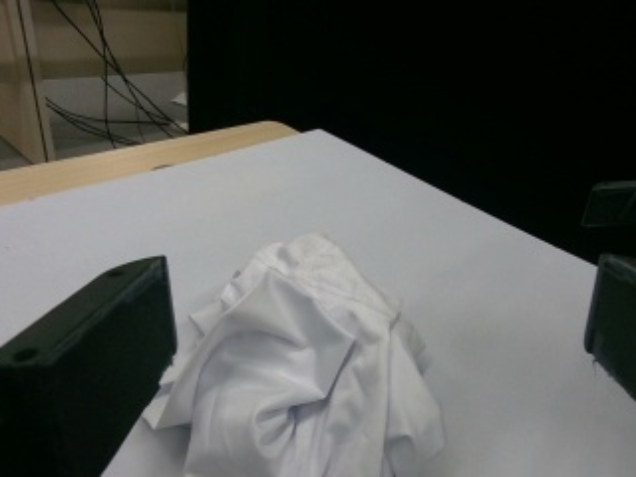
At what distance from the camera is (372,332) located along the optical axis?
0.23 metres

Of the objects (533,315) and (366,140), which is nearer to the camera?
(533,315)

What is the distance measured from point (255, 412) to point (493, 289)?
0.29 m

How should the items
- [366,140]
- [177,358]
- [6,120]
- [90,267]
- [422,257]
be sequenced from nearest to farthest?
1. [177,358]
2. [90,267]
3. [422,257]
4. [366,140]
5. [6,120]

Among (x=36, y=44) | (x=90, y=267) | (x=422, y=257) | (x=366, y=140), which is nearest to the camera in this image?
(x=90, y=267)

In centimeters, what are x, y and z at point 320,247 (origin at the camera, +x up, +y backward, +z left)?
(-0.6, -29.7, -0.3)

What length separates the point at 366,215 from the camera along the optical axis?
487mm

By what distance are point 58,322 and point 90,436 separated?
0.02 meters

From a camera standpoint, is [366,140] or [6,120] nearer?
[366,140]

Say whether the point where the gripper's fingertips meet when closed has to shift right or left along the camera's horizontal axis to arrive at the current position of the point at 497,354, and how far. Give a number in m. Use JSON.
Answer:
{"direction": "right", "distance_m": 0.130}

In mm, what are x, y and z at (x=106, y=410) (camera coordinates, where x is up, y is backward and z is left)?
(-26, -66, 32)

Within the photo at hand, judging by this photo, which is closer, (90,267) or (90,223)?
(90,267)

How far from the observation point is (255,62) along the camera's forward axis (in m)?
1.33

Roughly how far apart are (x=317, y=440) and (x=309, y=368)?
3.7 centimetres

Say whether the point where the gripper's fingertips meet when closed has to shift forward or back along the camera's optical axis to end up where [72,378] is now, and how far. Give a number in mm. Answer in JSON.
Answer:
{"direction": "back", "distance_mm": 53}

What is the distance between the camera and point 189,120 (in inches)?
59.88

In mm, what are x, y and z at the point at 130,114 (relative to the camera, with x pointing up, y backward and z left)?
(576, -2054, 867)

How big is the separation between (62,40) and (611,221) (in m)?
1.72

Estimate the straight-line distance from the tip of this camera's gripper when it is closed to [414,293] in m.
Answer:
0.29

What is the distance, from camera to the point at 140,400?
7.4cm

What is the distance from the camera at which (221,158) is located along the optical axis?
536 mm

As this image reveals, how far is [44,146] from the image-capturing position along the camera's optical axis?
1.64 m

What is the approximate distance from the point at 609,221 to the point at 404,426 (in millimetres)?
159

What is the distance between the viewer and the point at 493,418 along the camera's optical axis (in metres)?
0.29

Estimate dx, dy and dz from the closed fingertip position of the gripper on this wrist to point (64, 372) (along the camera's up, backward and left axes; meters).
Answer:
(-0.010, 0.054, 0.050)

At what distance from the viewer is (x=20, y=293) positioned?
1.032 feet

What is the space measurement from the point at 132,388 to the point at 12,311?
0.942 feet
